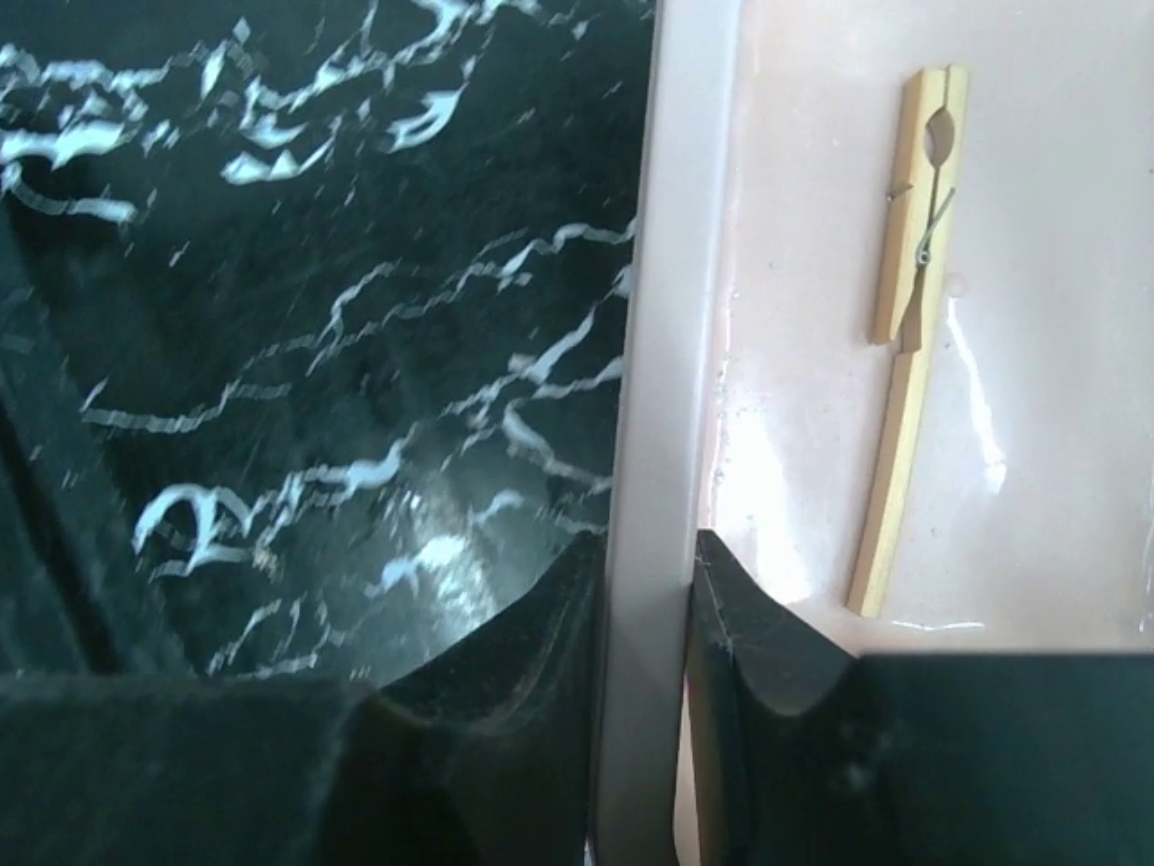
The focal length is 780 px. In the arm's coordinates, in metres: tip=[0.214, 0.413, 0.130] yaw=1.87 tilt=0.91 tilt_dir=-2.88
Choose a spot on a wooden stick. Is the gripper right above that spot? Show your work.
Wooden stick: at (907, 325)
Going straight down, the gripper lands at: (644, 541)
Gap right in the image: about 0.090 m
Gap up in the image: about 0.059 m
Image right, in the arm's axes = (cos(yaw), sin(yaw)) = (cos(1.87), sin(1.87)) = (-0.295, 0.956)
Image up, in the arm's axes = (-sin(yaw), cos(yaw)) = (-0.956, -0.295)
Move = gap right * image right + gap up * image up = 0.090 * (-0.295, 0.956) + 0.059 * (-0.956, -0.295) = (-0.083, 0.069) m
Target = tip + move = (0.214, 0.413) + (-0.083, 0.069) = (0.131, 0.482) m
Distance to move = sqrt((-0.083)^2 + 0.069^2) = 0.108 m
Lined up (within 0.02 m)? 0.108 >= 0.02, so no
